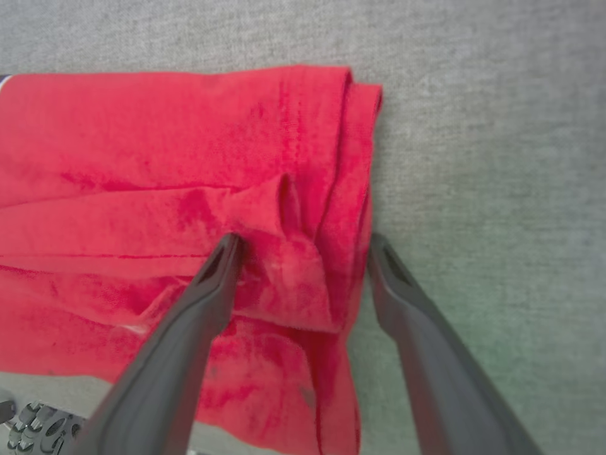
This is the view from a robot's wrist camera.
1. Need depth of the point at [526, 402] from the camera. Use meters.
0.090
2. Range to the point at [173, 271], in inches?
4.3
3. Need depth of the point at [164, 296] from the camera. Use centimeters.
11.4
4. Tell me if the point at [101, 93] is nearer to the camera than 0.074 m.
no
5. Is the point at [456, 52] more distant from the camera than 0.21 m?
no
